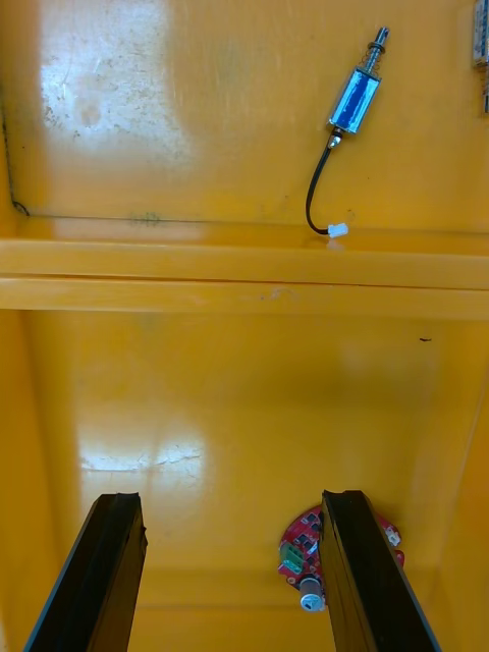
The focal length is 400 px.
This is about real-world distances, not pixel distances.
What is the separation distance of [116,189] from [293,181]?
0.10 m

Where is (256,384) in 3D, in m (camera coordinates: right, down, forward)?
(0.014, 0.045, 0.264)

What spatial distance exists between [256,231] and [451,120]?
12.4 cm

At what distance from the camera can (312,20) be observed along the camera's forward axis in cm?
20.3

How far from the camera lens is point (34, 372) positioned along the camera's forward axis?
257 millimetres

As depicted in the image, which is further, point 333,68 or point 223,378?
point 223,378

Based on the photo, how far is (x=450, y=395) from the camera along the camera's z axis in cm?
27.0

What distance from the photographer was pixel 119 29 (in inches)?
8.00

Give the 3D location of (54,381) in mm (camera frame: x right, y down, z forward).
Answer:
(-118, 43, 261)

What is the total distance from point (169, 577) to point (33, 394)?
183 mm

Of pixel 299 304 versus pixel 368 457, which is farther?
pixel 368 457

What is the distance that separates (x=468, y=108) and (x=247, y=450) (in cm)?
24.8

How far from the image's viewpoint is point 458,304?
182 millimetres

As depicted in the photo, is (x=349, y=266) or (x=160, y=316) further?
(x=160, y=316)

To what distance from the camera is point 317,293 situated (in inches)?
7.05

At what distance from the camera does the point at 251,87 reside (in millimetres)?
212

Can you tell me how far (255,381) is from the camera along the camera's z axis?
263mm

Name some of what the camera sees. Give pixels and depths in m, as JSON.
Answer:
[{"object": "round red circuit board", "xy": [303, 550], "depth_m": 0.296}]
